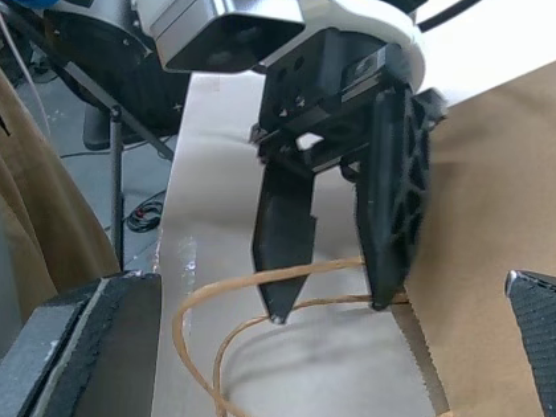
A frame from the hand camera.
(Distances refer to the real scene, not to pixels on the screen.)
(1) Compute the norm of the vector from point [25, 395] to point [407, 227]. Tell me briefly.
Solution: I'd say 13.0 cm.
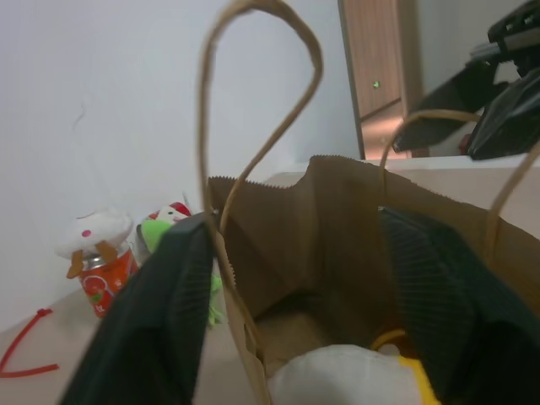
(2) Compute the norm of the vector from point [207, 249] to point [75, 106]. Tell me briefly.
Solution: I'd say 56.3 cm.
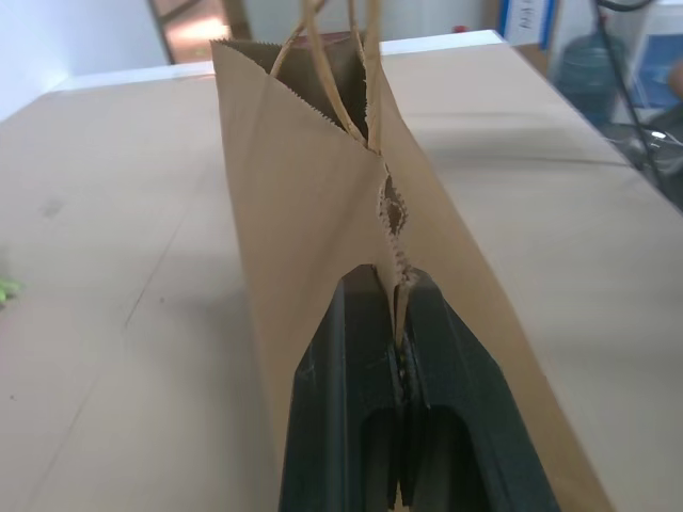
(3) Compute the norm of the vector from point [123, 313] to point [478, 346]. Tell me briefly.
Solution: I'd say 26.1 cm.
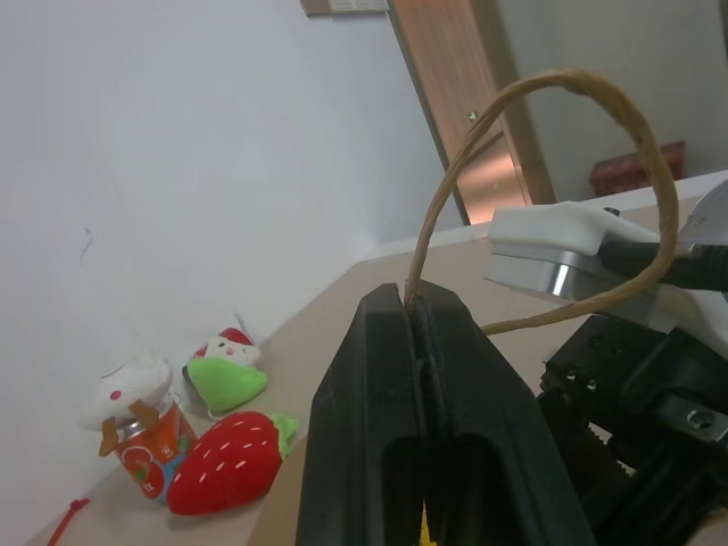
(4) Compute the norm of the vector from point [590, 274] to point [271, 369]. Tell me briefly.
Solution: I'd say 53.6 cm.
